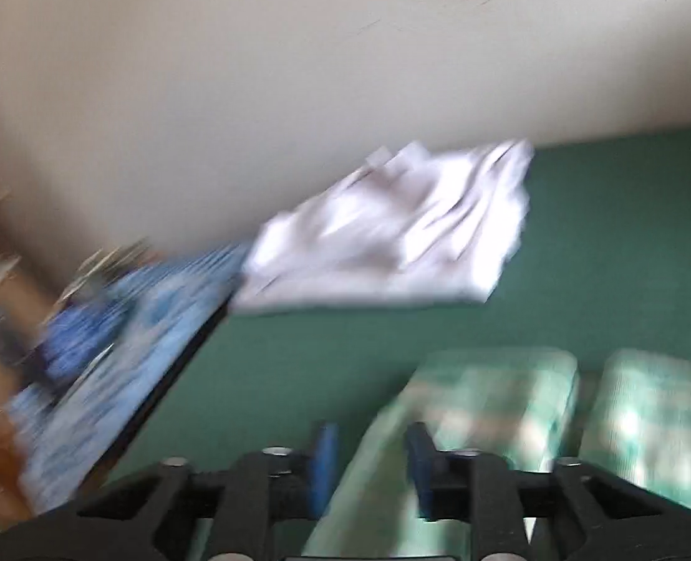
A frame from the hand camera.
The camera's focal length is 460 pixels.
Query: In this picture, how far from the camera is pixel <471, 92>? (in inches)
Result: ~15.0 in
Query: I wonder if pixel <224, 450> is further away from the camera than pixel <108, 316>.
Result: no
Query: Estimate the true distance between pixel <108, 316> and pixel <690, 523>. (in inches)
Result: ~32.5 in
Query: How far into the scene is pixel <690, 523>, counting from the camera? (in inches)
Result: ~2.0 in
